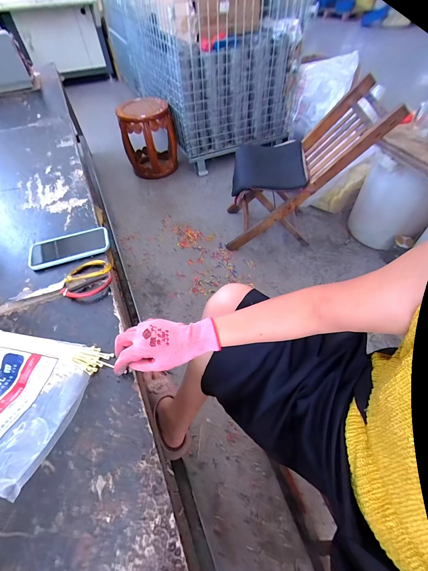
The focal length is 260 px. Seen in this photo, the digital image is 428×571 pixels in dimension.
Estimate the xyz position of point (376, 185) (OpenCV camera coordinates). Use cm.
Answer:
(67.9, -41.7, 107.1)

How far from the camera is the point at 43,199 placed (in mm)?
714

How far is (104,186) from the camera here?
1.51 metres

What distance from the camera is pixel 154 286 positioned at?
1.19 metres

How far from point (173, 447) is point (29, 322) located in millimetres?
455

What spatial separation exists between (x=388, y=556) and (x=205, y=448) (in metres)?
0.59

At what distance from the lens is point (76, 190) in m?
0.72

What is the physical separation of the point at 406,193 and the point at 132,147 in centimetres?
156.0

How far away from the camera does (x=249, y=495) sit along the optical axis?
750 mm

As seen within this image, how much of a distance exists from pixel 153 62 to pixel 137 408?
6.058 ft

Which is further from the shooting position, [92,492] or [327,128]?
[327,128]

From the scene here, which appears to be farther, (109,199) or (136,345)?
(109,199)

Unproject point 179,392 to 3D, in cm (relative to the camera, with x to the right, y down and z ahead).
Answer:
(-9.3, 29.1, 69.5)

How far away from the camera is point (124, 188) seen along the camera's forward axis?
156.0cm

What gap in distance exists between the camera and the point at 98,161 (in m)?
1.61

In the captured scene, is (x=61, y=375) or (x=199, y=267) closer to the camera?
(x=61, y=375)

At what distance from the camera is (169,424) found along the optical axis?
670 millimetres

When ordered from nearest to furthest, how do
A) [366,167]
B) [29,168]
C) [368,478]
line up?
[368,478] → [29,168] → [366,167]

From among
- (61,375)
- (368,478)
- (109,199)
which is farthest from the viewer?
(109,199)

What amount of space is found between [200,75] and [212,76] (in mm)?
57

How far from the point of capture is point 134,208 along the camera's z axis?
149.3 cm

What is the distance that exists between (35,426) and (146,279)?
905mm

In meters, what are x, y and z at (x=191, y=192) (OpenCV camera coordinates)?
(-0.137, -0.573, 1.584)
